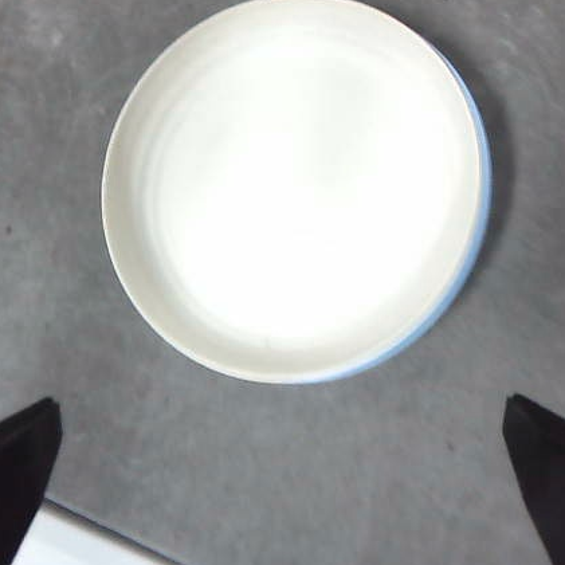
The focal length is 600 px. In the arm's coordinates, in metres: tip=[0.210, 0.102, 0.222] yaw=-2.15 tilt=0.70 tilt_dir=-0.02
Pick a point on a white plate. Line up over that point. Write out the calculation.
White plate: pixel (295, 184)
Going straight down, the gripper lands at: (443, 407)
Error right in the image: about -0.075 m
Error up in the image: about 0.122 m
Image right, in the arm's axes = (cos(yaw), sin(yaw)) = (cos(-2.15), sin(-2.15)) = (-0.547, -0.837)
Image up, in the arm's axes = (-sin(yaw), cos(yaw)) = (0.837, -0.547)
Move = error right * image right + error up * image up = -0.075 * (-0.547, -0.837) + 0.122 * (0.837, -0.547) = (0.143, -0.004) m
Goal = tip + move = (0.210, 0.102) + (0.143, -0.004) = (0.353, 0.098) m
Length of the move = sqrt(0.143^2 + (-0.004)^2) = 0.143 m
Lined up before the move (within 0.02 m)? 0.143 >= 0.02, so no
